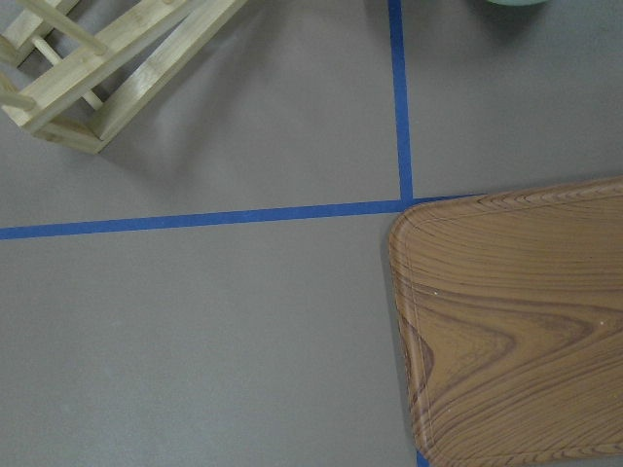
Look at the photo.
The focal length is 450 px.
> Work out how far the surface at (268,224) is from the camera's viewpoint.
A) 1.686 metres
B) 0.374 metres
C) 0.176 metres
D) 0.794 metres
B
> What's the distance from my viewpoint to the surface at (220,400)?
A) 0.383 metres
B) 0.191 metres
A
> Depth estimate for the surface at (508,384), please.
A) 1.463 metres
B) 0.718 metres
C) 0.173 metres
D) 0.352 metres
D
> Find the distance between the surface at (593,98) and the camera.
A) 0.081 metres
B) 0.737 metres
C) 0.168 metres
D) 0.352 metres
D
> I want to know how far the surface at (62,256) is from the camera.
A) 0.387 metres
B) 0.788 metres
A
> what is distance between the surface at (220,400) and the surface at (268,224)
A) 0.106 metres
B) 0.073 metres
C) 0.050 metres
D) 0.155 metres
D
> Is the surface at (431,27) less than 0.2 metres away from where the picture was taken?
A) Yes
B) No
B
